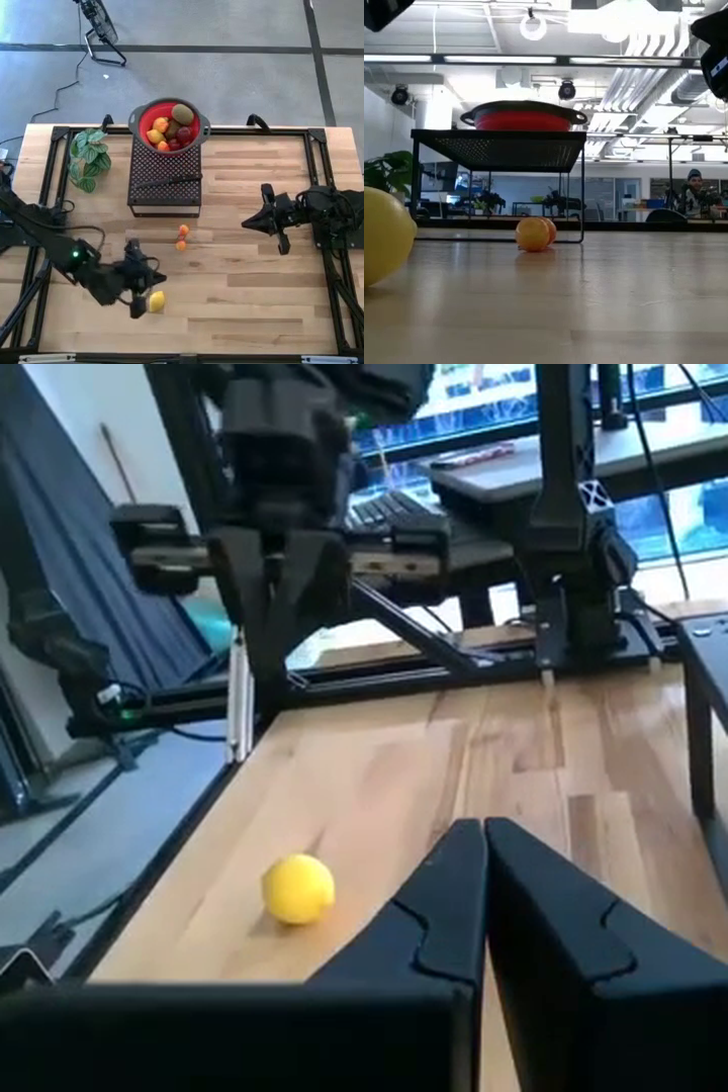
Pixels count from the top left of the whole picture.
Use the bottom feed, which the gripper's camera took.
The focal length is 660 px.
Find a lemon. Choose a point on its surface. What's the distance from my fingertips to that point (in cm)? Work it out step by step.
Where the fingertips would meet: at (493, 840), depth ≈ 10.9 cm
Lemon: at (300, 888), depth ≈ 41.5 cm
Ahead = object depth - fingertip depth = 41.5 - 10.9 = 30.6 cm
Right of the fingertips ≈ -9.2 cm
Down from the fingertips ≈ 8.2 cm
Straight-line distance = √(ahead² + right² + down²) = √(30.6² + (-9.2)² + 8.2²) = 33.0 cm
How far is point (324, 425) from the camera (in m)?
0.327
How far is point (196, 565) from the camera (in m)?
0.370
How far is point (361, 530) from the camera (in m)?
0.358
